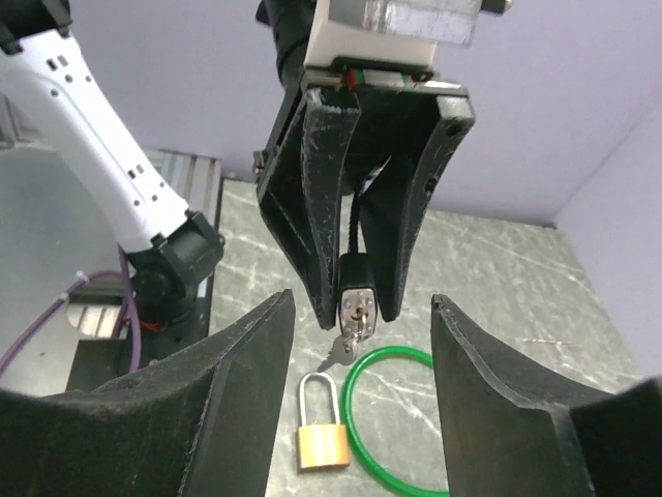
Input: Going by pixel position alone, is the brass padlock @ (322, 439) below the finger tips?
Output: Yes.
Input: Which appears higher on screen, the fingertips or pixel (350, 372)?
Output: The fingertips.
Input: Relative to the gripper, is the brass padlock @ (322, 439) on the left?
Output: Yes.
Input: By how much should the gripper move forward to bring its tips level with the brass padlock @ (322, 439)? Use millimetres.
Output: 76mm.
